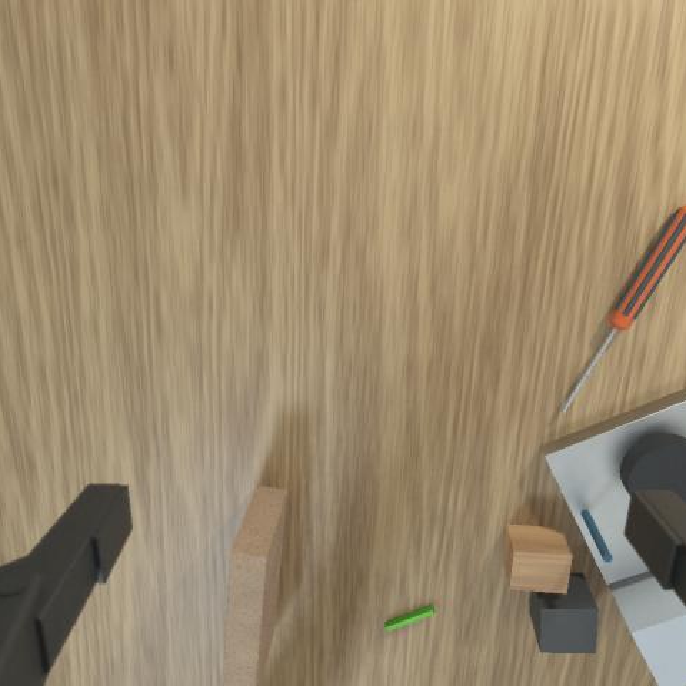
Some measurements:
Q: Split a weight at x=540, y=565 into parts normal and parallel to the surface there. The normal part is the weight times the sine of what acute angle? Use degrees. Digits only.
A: 90
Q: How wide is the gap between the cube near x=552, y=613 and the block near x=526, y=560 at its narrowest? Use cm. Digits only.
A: 0.7
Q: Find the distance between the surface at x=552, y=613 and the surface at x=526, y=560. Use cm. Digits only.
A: 4.1
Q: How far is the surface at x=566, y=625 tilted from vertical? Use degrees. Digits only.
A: 90
